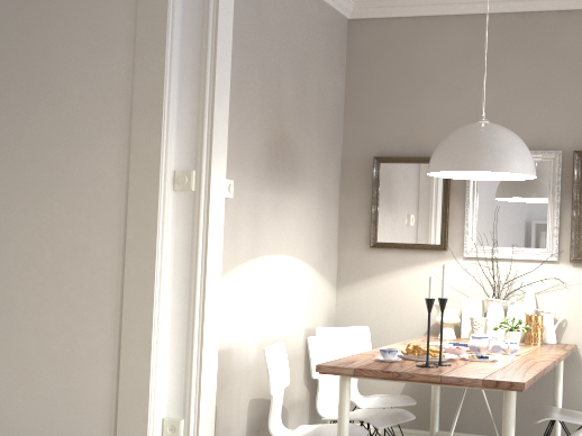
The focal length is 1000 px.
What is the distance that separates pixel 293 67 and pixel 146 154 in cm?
153

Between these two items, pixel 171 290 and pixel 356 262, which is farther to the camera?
pixel 356 262

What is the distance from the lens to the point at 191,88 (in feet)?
13.8

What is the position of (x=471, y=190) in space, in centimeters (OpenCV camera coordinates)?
(107, -16, 586)

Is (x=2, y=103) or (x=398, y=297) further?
(x=398, y=297)

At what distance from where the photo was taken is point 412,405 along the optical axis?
5.53 metres

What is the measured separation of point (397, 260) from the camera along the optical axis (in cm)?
604

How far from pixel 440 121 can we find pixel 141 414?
2.80 metres

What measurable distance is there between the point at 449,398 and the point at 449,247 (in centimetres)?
89

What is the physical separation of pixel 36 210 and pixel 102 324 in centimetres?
58

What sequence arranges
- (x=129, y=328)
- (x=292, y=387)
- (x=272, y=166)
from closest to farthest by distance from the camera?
(x=129, y=328) < (x=272, y=166) < (x=292, y=387)

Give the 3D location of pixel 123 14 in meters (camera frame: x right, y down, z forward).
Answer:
(-0.70, -0.85, 4.19)

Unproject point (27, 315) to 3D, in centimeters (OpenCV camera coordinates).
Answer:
(-113, 42, 430)

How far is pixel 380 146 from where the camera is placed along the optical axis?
20.0 feet

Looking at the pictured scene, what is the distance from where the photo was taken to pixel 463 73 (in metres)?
5.94

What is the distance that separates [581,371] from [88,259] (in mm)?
2951

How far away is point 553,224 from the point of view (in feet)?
18.6

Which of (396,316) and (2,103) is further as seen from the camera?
(396,316)

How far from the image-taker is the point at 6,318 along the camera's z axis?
434cm

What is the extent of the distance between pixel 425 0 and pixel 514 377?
2.81 m

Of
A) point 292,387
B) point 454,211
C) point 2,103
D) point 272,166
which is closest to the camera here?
point 2,103

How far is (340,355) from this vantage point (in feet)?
17.1

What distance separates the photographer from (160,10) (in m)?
4.12
